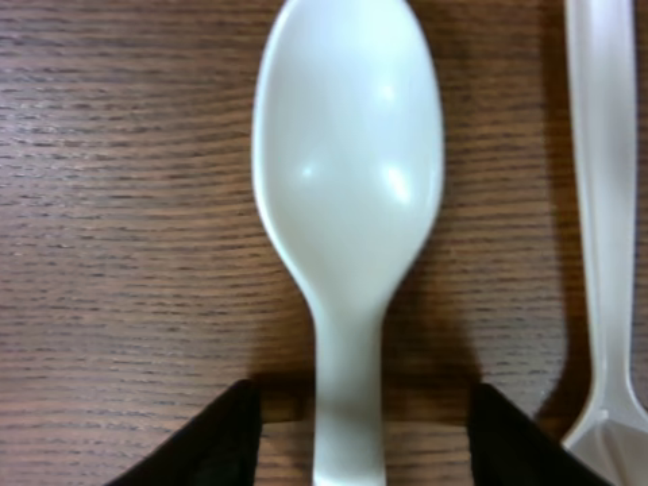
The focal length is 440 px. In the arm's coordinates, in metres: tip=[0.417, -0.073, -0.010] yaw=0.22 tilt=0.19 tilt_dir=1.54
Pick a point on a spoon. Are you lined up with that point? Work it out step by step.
Spoon: at (347, 110)
Going straight down, the gripper lands at: (362, 402)
Offset right in the image: about -0.003 m
Offset up in the image: about 0.060 m
Image right, in the arm's axes = (cos(yaw), sin(yaw)) = (cos(0.22), sin(0.22)) = (0.976, 0.218)
Image up, in the arm's axes = (-sin(yaw), cos(yaw)) = (-0.218, 0.976)
Move = offset right * image right + offset up * image up = -0.003 * (0.976, 0.218) + 0.060 * (-0.218, 0.976) = (-0.016, 0.058) m
New position = tip + move = (0.417, -0.073) + (-0.016, 0.058) = (0.401, -0.015) m
Distance to move = sqrt((-0.016)^2 + 0.058^2) = 0.060 m
Lined up (within 0.02 m)? 0.060 >= 0.02, so no
